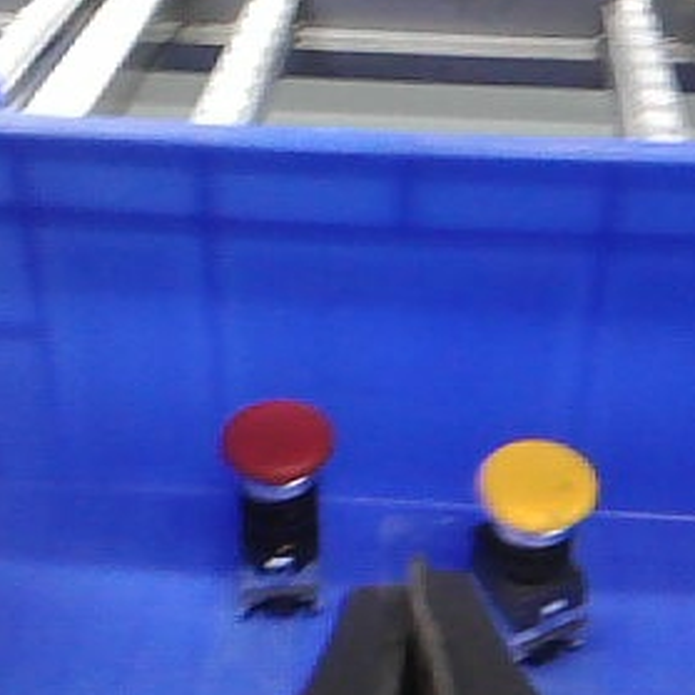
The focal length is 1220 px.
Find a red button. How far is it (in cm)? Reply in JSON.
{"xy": [280, 439], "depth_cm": 40.3}
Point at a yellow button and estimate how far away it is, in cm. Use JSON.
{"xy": [534, 484], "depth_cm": 38.5}
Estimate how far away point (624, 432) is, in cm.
45.5
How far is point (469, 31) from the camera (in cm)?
96.2
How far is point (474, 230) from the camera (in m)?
0.410
